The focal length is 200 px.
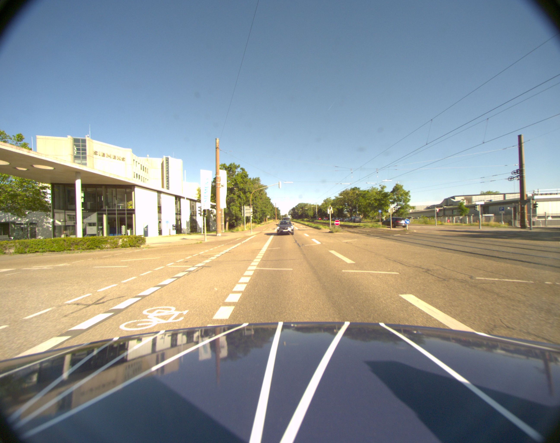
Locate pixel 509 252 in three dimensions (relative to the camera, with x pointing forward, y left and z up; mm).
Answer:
(9056, -10499, -1305)

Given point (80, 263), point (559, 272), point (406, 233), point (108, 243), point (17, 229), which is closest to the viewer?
point (559, 272)

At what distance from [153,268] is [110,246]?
8864 mm

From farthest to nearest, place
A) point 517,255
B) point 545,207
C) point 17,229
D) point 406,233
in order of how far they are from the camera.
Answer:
1. point 545,207
2. point 17,229
3. point 406,233
4. point 517,255

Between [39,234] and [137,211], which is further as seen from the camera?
[39,234]

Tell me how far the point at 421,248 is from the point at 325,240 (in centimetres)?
665

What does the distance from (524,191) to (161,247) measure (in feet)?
128

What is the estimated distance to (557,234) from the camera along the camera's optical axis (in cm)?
1747

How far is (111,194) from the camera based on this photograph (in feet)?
96.3

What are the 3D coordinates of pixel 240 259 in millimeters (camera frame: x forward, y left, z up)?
(8897, 1846, -1612)

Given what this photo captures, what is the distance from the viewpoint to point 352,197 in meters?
78.7

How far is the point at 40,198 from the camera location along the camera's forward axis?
94.6ft

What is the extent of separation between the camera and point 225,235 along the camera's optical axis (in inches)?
906

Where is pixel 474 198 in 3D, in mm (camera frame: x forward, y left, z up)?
(63570, -62598, 8237)

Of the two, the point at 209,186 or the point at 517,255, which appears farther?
the point at 209,186

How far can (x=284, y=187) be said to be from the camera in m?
23.9

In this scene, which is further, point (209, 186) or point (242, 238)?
point (209, 186)

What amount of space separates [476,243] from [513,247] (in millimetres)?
1691

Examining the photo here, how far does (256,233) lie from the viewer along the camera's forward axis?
91.2 feet

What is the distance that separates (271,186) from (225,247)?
14.5m

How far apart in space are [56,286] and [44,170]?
2423 centimetres

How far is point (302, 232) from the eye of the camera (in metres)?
26.5

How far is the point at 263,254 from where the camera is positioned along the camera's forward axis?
10.1 meters
